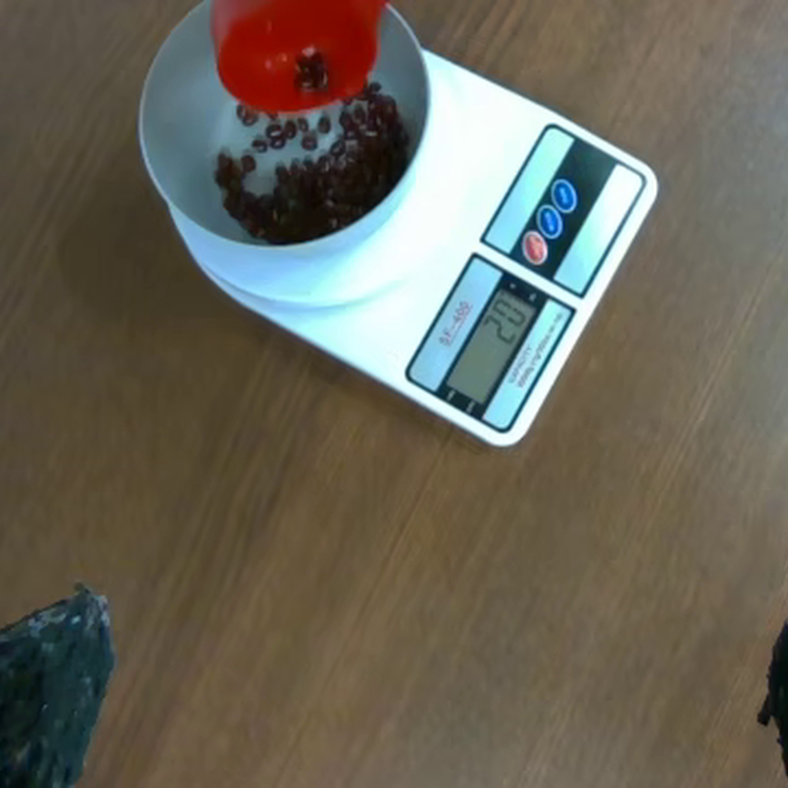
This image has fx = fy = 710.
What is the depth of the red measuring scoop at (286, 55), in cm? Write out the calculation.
Actual span ~ 5.5 cm
Edges: (217, 55), (375, 55)
Span in the image = 375 - 217 = 158 px
Distance = focal length * actual span / span in the image = 710 * 5.5 / 158 = 24.7 cm
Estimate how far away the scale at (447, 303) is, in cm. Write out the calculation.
Actual span ~ 15.3 cm
Edges: (329, 352), (482, 79)
Span in the image = sqrt((482 - 329)**2 + (352 - 79)**2) = 313 px
Distance = focal length * actual span / span in the image = 710 * 15.3 / 313 = 34.7 cm
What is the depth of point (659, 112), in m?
0.361
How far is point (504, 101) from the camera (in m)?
0.344
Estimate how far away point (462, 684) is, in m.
0.331
